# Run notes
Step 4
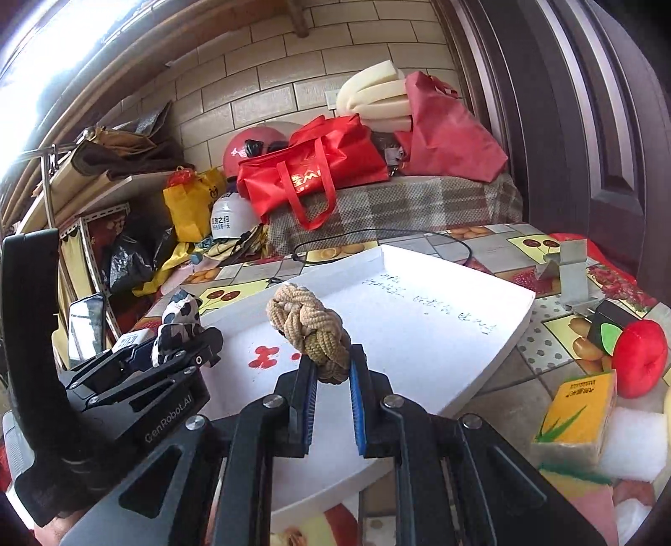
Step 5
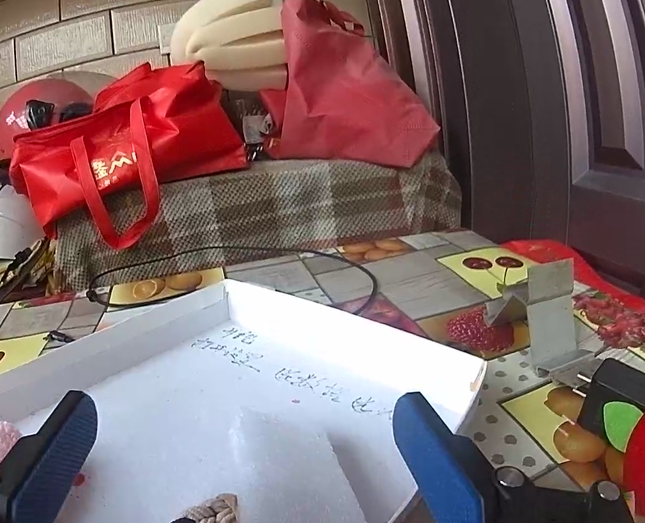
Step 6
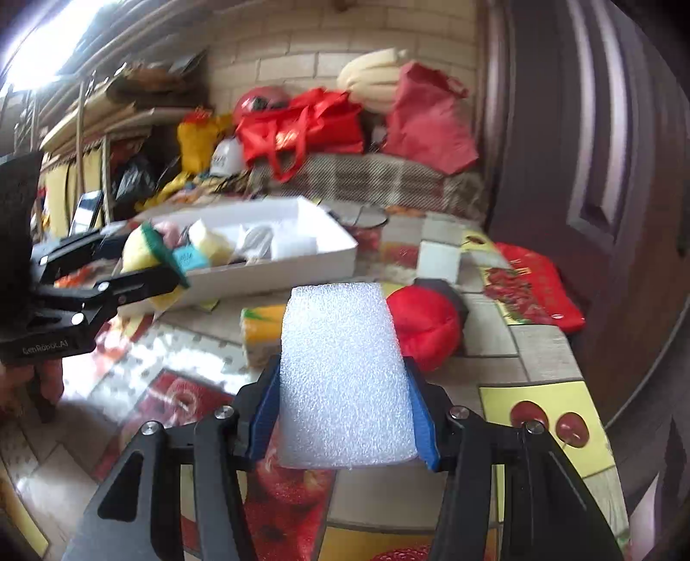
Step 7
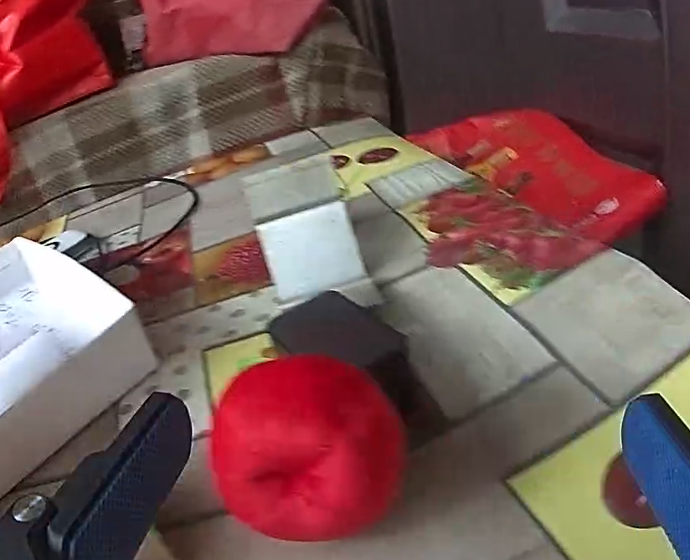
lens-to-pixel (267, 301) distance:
0.328 metres.
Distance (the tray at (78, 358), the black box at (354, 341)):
0.143 metres.
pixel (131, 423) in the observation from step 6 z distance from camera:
0.133 metres.
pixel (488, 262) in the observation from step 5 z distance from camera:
0.475 metres.
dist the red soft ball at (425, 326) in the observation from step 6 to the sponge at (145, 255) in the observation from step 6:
0.189 metres.
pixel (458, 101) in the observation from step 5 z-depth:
0.689 metres.
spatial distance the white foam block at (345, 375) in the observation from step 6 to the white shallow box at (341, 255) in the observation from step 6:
0.213 metres.
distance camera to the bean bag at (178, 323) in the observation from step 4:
0.148 metres.
